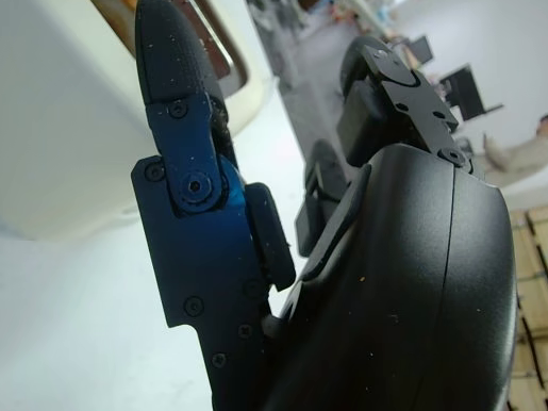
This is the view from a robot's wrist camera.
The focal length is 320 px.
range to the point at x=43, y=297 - 21.6 cm
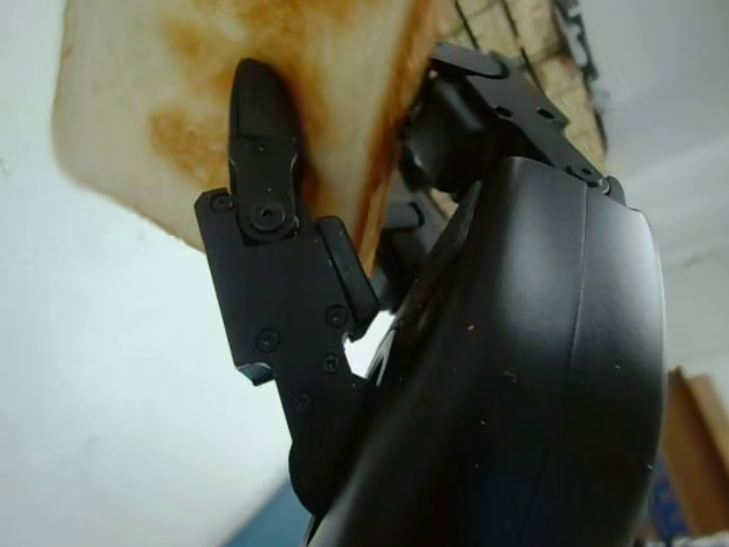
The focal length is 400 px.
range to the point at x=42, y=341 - 22.4 cm
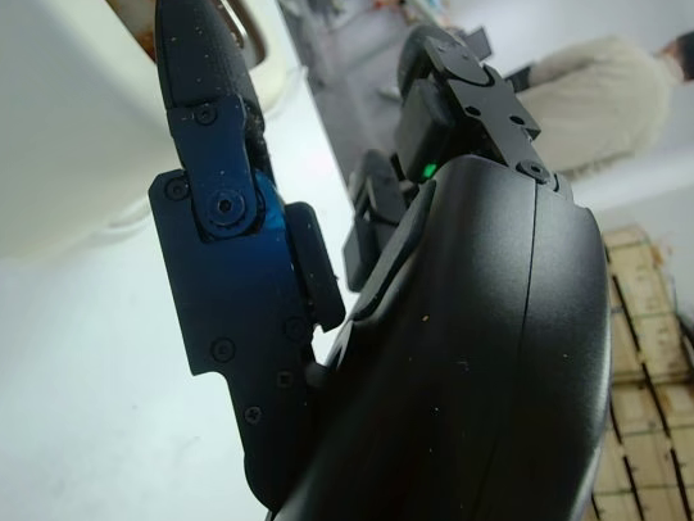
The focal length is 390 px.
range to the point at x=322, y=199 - 50.3 cm
